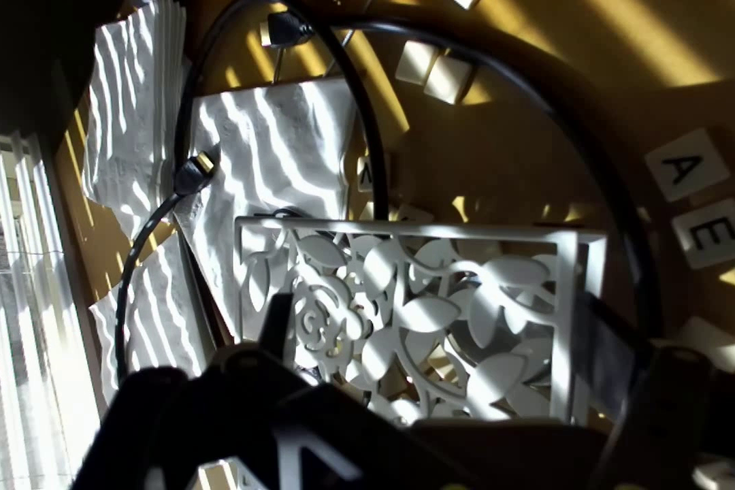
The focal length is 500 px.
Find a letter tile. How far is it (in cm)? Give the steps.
Location: (715, 233)
Opposite edges: (705, 206), (724, 261)
Size in pixels = √((724 - 705)² + (261 - 206)²) = 58 px
Actual size ≈ 1.9 cm
Depth = focal length · actual size / size in pixels = 500 · 1.9 / 58 = 16.4 cm
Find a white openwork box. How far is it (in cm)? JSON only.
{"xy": [429, 315], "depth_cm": 17.8}
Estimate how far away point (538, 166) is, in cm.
21.0
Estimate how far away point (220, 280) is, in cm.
34.2
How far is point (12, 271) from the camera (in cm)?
49.2
